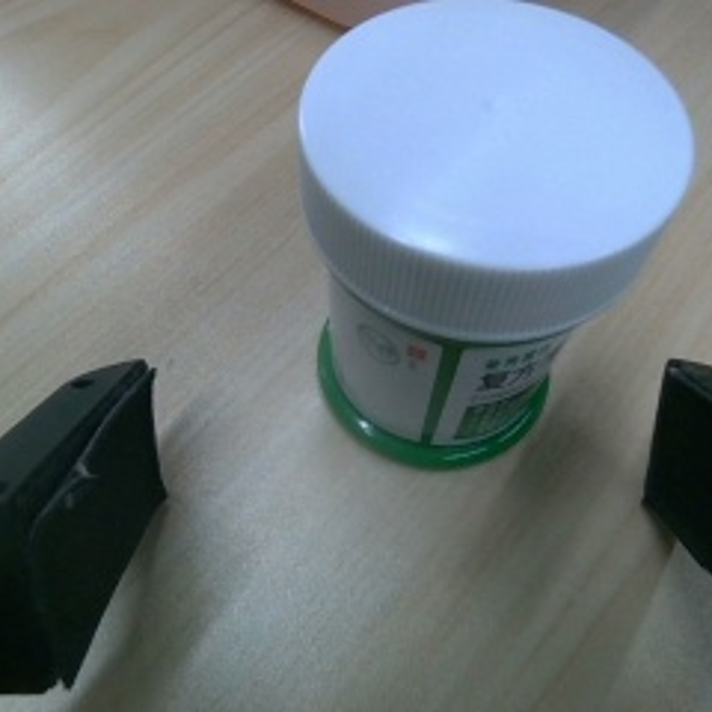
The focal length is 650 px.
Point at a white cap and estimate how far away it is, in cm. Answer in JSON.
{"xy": [496, 126], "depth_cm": 6.5}
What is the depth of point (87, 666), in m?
0.090
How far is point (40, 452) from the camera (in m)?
0.065
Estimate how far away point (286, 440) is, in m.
0.107
